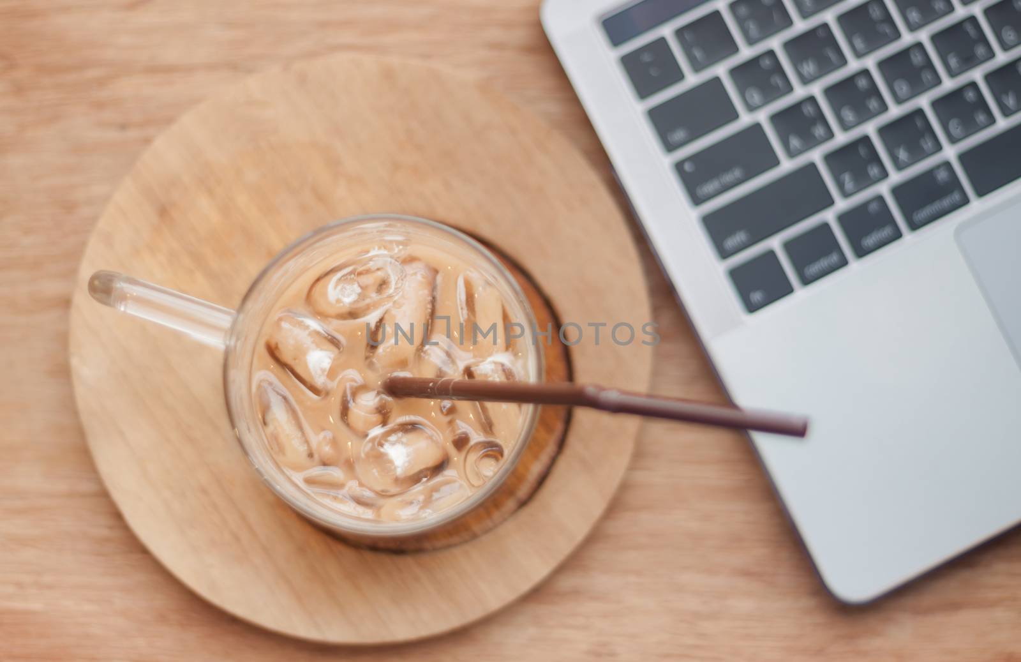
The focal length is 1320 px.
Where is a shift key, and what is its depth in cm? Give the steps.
Location: (768, 210)
Edge pixels: (711, 238), (824, 182)
Apparent span = √((824 − 711)² + (238 − 182)²) = 126 px
True span ≈ 3.9 cm
Distance = focal length × true span ÷ apparent span = 1320 × 3.9 ÷ 126 = 40.9 cm
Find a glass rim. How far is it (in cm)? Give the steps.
Location: (248, 415)
Edge pixels: (309, 519), (438, 222)
Apparent span = √((438 − 309)² + (519 − 222)²) = 324 px
True span ≈ 9.4 cm
Distance = focal length × true span ÷ apparent span = 1320 × 9.4 ÷ 324 = 38.3 cm
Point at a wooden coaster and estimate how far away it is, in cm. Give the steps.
Location: (250, 219)
Edge pixels: (246, 619), (430, 67)
Apparent span = √((430 − 246)² + (619 − 67)²) = 582 px
True span ≈ 17.8 cm
Distance = focal length × true span ÷ apparent span = 1320 × 17.8 ÷ 582 = 40.4 cm
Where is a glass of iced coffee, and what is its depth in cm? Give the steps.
Location: (347, 359)
Edge pixels: (99, 273), (531, 432)
Apparent span = √((531 − 99)² + (432 − 273)²) = 460 px
True span ≈ 13.9 cm
Distance = focal length × true span ÷ apparent span = 1320 × 13.9 ÷ 460 = 39.9 cm
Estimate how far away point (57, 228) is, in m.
0.42
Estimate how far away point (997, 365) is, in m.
0.41
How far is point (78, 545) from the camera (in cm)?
42.0
